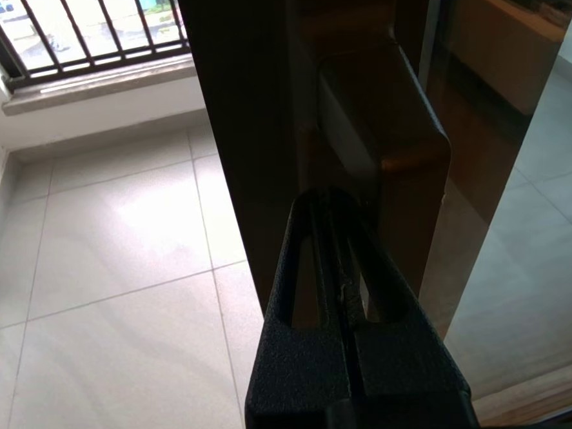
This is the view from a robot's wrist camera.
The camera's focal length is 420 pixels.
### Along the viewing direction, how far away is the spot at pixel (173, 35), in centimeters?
Close to 182.2 cm.

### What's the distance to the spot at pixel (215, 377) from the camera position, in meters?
That's 1.162 m.

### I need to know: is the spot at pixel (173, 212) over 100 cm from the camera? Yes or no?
Yes

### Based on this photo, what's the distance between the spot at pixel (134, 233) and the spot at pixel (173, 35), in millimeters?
901 mm

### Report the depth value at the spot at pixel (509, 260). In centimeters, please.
Depth: 132.3 cm.

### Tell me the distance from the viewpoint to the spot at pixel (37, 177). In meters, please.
I'd say 1.838 m.

